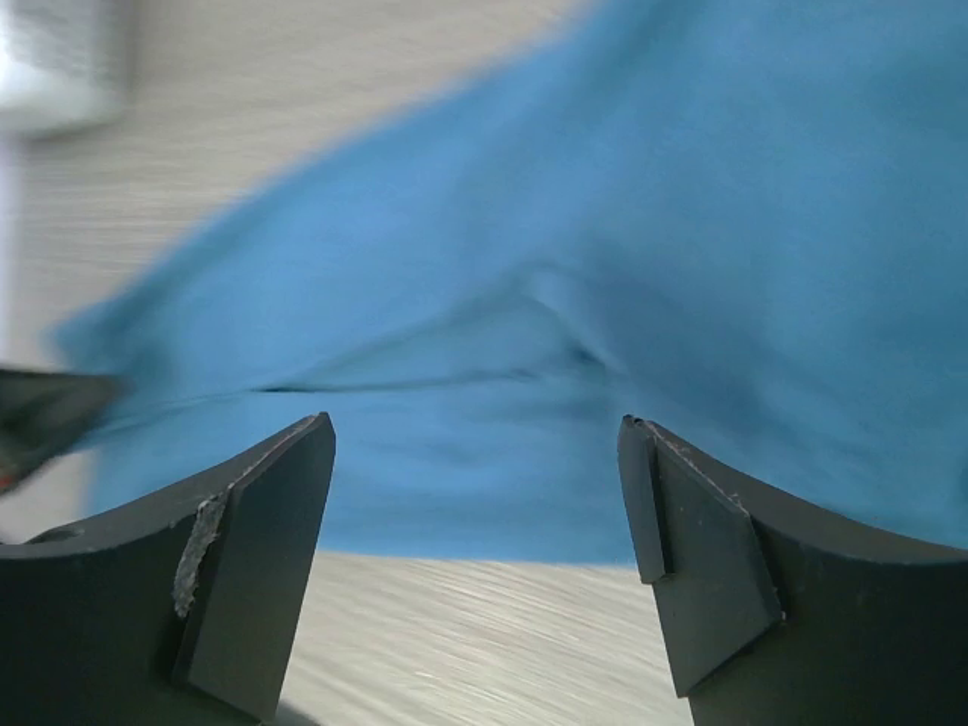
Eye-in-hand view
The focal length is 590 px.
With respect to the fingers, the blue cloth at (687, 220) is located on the right.
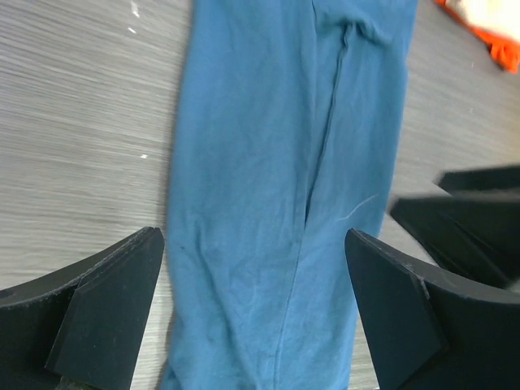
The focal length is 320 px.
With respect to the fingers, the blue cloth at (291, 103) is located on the right.
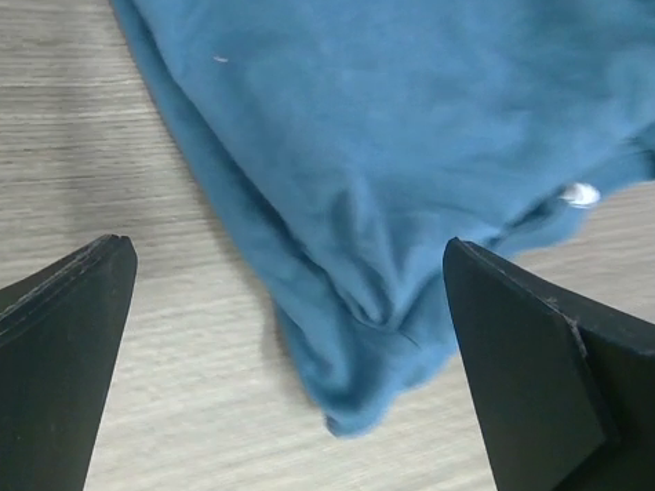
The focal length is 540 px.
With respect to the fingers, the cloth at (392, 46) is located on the right.
